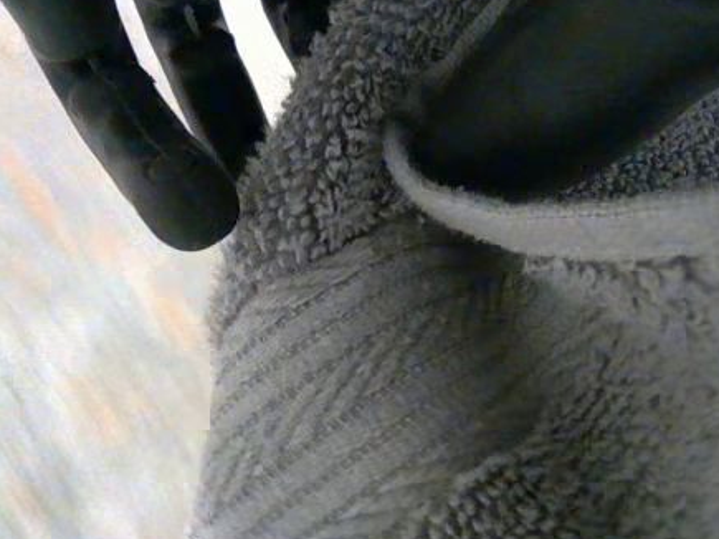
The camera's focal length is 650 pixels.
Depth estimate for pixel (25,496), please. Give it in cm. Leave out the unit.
53.2
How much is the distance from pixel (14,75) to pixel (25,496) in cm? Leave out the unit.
35.5
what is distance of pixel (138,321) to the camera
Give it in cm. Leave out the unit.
54.9
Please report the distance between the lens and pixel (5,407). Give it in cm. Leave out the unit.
53.7
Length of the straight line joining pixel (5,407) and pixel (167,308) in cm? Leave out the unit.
15.2
